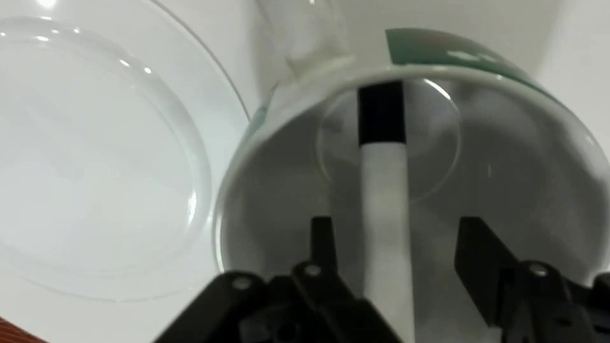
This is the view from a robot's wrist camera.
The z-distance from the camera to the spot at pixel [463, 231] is 16 cm.
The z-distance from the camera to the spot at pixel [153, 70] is 20 cm.
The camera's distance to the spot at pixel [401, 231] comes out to 15 cm.
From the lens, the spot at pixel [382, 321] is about 9 cm away.
